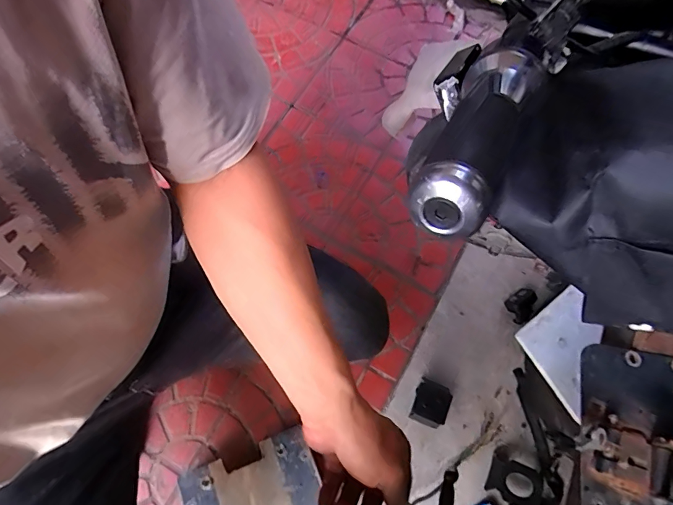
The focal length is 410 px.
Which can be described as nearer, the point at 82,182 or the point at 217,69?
the point at 82,182

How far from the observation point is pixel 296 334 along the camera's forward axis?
1.202ft

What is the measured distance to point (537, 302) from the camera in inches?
32.16

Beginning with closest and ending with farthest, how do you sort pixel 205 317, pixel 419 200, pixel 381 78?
pixel 419 200 → pixel 205 317 → pixel 381 78

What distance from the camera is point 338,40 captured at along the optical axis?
3.481 feet

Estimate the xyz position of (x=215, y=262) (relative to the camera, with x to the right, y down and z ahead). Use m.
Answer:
(-0.109, 0.009, 0.371)

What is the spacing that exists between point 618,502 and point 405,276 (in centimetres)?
49.6

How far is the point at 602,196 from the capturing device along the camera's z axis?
0.817 feet

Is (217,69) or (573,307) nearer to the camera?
(217,69)

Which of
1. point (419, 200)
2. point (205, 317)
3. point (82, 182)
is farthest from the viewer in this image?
point (205, 317)

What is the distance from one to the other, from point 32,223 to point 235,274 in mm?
160

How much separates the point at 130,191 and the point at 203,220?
0.07m

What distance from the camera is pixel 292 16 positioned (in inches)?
42.52

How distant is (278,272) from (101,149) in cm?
16.4

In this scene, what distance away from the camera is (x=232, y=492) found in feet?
2.22

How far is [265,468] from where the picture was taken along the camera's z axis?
68.9 centimetres

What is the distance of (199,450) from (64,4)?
28.14 inches

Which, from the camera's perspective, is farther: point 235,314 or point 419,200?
point 235,314

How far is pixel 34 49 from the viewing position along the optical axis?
0.19 meters

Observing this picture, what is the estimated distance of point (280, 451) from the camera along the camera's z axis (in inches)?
27.47

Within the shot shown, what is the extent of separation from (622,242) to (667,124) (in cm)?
7.1

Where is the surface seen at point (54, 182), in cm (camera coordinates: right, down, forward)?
(-15.8, -3.9, 23.2)

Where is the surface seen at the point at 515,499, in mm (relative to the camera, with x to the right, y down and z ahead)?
(307, 424, 704)
